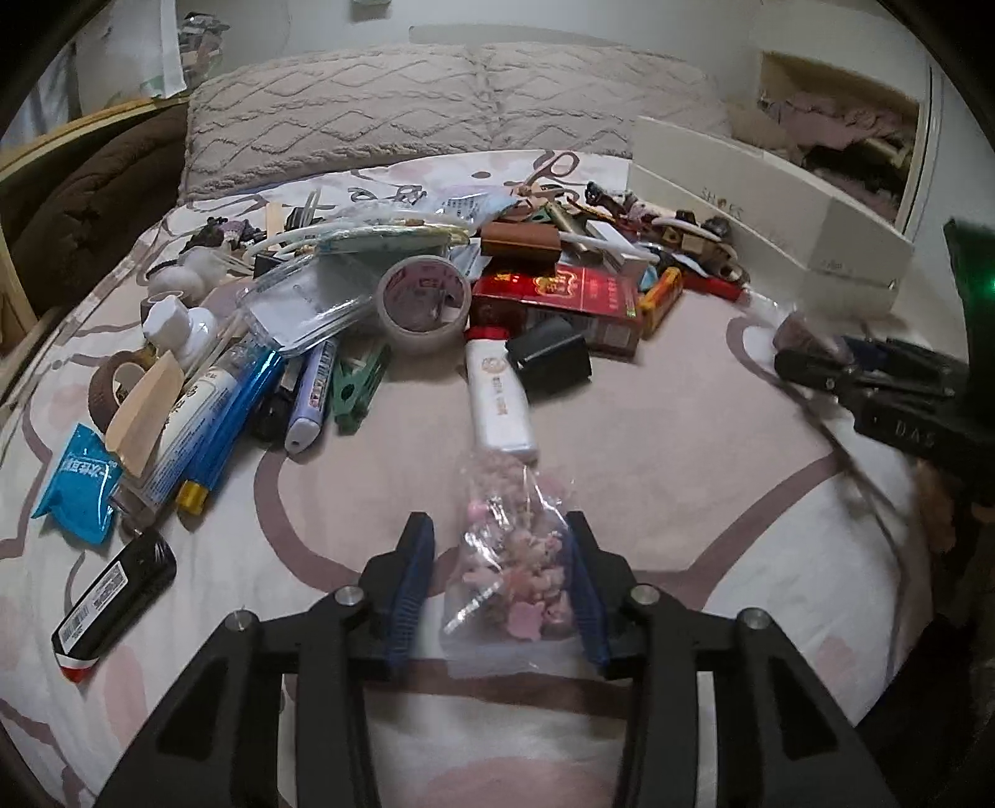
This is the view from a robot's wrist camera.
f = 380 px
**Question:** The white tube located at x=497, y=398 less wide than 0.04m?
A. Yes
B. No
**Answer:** A

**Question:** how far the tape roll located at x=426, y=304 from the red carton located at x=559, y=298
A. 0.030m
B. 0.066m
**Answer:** B

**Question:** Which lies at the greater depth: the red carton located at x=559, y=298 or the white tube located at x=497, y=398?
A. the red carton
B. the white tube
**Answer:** A

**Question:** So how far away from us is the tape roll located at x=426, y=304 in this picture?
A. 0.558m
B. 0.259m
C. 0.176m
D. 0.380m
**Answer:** C

